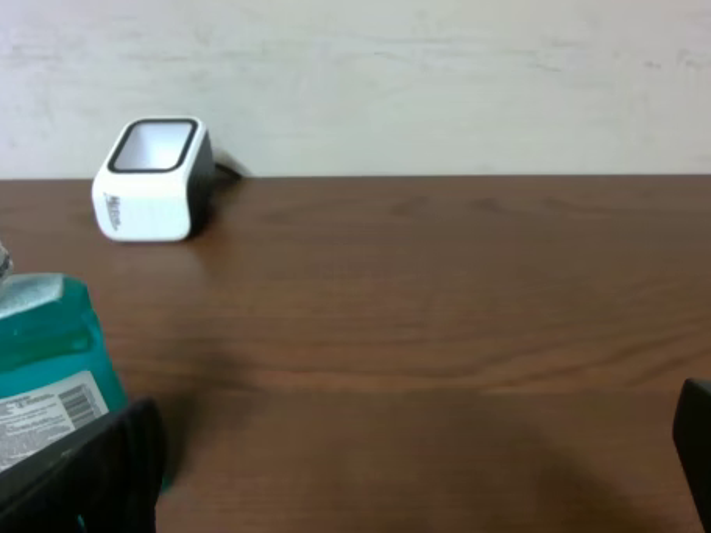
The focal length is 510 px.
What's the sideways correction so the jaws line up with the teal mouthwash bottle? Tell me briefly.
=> It's 14.7 cm to the left.
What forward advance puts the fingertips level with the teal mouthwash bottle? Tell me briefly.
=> Close to 7.7 cm.
